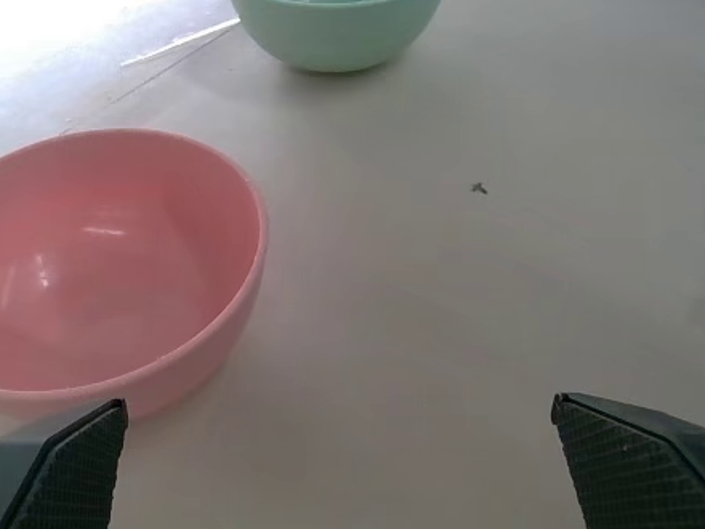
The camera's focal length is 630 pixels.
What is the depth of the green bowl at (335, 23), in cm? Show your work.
Actual span: about 10.1 cm
Edges: (242, 23), (427, 23)
Apparent span = 427 - 242 = 185 px
Distance from the camera = focal length * actual span / apparent span = 630 * 10.1 / 185 = 34.4 cm
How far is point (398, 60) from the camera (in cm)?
36.7
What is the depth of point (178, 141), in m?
0.247
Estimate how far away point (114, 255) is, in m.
0.271
